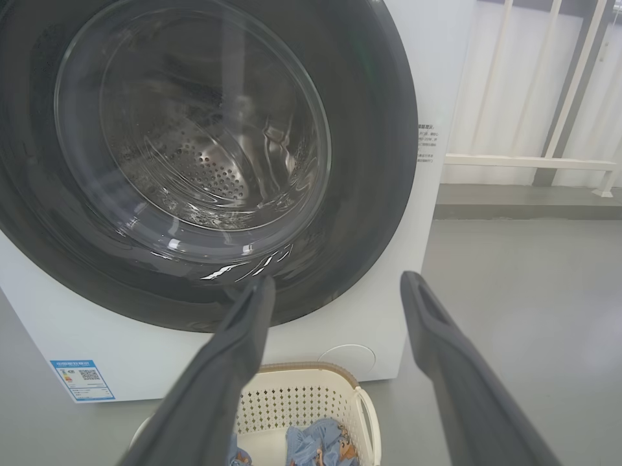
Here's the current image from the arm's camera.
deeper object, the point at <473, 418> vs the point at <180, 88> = point at <180, 88>
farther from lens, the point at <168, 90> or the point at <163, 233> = point at <163, 233>
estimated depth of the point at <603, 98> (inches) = 42.4
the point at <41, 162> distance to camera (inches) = 13.7
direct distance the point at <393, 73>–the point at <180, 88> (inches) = 9.2
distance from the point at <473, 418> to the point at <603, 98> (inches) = 62.4
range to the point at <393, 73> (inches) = 11.3
